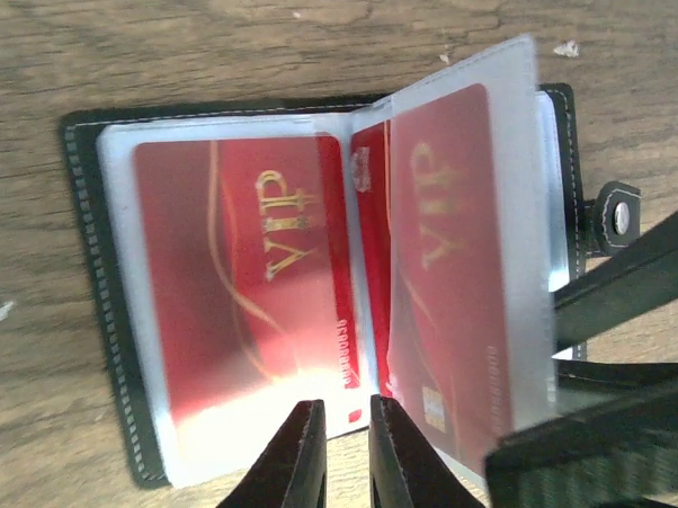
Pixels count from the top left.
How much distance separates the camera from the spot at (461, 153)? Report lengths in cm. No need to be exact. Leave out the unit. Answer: 9
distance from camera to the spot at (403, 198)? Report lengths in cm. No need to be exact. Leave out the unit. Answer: 11
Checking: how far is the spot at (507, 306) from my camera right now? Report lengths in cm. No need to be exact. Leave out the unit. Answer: 8
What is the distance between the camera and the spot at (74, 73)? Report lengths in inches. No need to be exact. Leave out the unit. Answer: 4
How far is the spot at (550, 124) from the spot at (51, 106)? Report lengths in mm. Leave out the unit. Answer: 146
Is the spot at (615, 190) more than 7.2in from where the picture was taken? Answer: no
